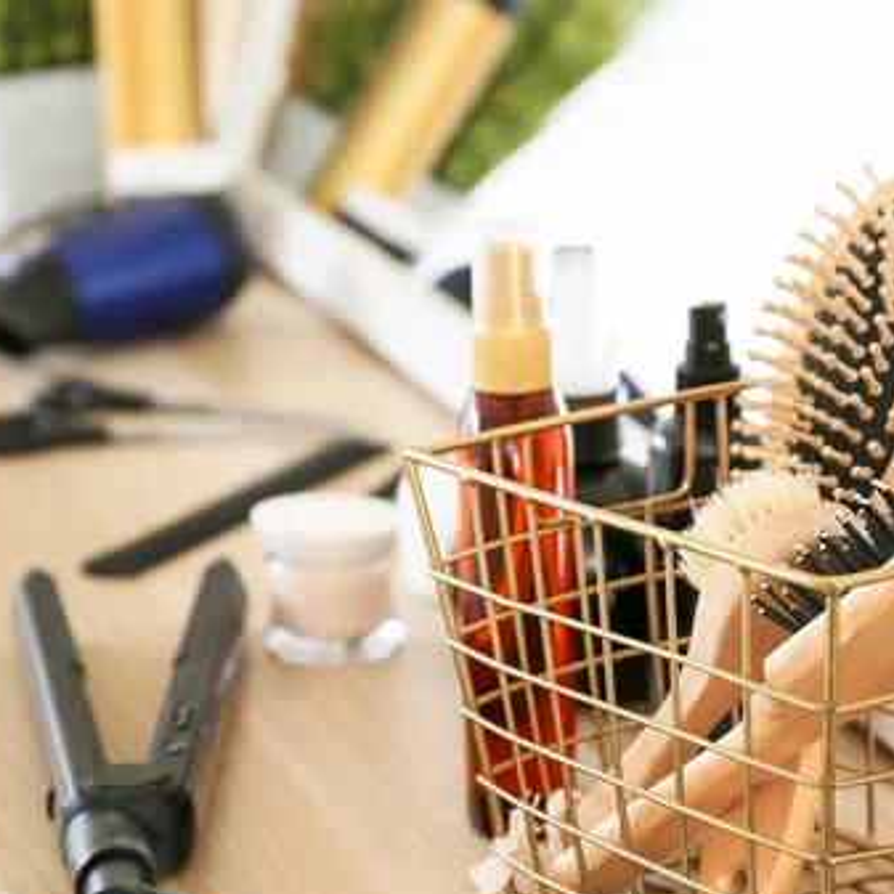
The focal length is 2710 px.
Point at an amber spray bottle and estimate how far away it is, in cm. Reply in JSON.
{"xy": [518, 539], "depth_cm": 77.8}
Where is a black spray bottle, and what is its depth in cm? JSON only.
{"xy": [600, 470], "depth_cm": 88.3}
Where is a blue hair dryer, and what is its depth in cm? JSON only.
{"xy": [104, 274], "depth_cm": 128.9}
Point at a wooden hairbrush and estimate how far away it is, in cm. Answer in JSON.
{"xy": [855, 407], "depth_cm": 76.4}
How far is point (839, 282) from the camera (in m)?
0.758
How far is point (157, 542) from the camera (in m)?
1.055
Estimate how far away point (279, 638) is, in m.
0.951
